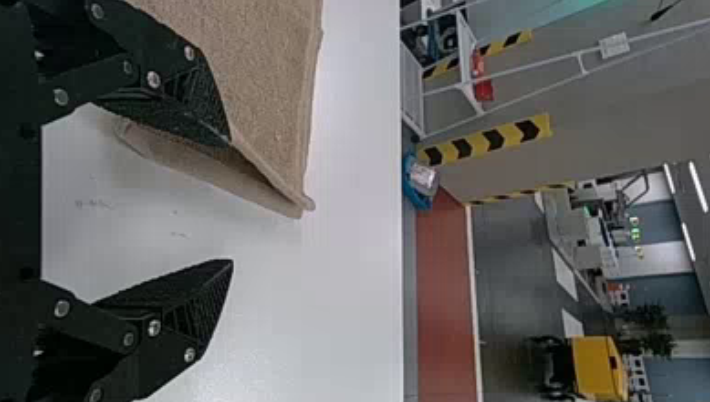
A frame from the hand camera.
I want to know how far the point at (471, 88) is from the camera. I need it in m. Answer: Roughly 2.091 metres.
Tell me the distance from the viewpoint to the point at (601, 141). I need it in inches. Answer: Its depth is about 84.4 inches.
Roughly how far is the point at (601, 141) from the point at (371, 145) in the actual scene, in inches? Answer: About 86.0 inches.
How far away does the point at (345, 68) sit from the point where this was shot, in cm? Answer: 44.8 centimetres from the camera.
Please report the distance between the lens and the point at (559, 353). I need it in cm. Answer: 410.2 centimetres.
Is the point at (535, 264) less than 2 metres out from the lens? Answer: no
